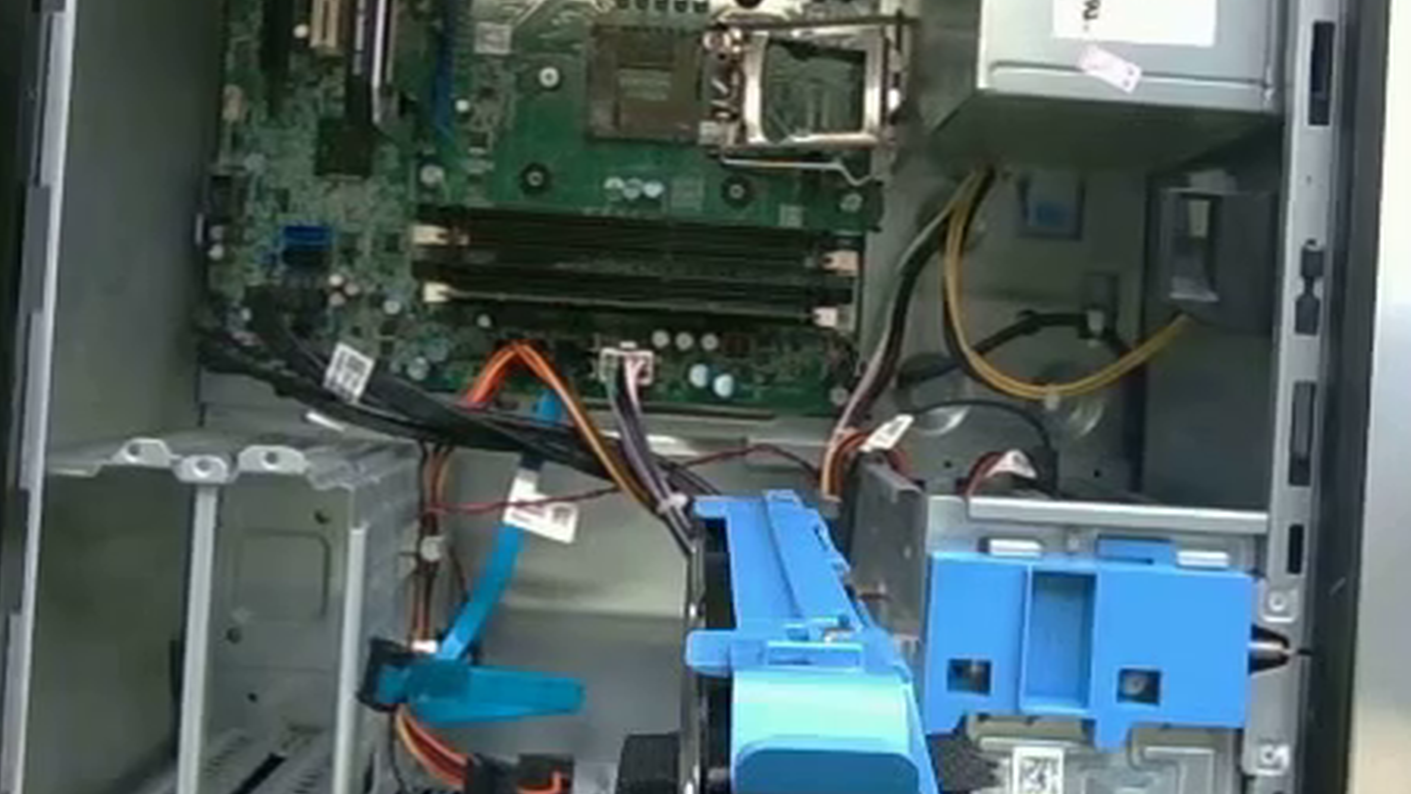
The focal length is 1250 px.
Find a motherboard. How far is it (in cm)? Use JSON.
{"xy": [569, 51], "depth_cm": 46.4}
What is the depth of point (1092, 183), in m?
0.474
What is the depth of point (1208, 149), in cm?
37.4
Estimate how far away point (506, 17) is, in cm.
46.4
